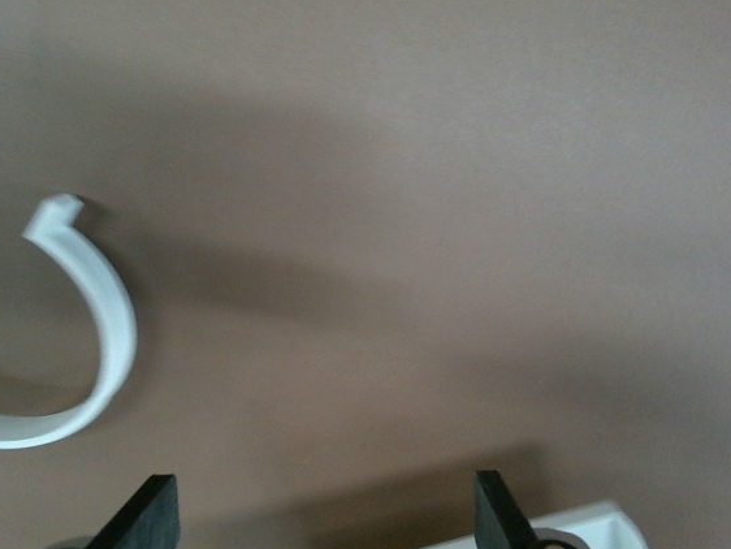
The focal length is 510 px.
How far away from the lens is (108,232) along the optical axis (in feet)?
0.97

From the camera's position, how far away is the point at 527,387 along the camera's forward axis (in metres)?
0.34

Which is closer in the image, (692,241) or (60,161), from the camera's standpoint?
(60,161)

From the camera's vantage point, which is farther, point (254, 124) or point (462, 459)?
point (462, 459)

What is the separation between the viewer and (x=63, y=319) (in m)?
0.31

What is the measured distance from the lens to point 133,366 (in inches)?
12.74

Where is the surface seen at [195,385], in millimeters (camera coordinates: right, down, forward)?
(-113, 74, 330)

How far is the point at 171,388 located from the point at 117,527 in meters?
0.23

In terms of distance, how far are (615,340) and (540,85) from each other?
0.17 meters

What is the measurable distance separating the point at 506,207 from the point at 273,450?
8.92 inches

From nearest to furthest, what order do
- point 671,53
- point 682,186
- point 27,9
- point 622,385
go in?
point 27,9 < point 671,53 < point 682,186 < point 622,385

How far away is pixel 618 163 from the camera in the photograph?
30.2 cm

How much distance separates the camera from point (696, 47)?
0.28 metres

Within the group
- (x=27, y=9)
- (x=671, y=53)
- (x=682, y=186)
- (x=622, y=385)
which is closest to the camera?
(x=27, y=9)

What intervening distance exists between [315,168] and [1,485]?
0.32m

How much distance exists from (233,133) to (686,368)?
337 mm

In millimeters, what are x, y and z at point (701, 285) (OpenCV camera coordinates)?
(220, 7, 329)

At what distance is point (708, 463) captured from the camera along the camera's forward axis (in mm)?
376

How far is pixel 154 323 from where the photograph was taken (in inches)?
12.41

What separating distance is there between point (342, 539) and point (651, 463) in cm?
24.0

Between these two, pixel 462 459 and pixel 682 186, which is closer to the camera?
pixel 682 186

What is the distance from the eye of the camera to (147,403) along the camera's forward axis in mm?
333

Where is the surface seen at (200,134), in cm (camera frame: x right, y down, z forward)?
(-9.2, -7.8, 28.2)
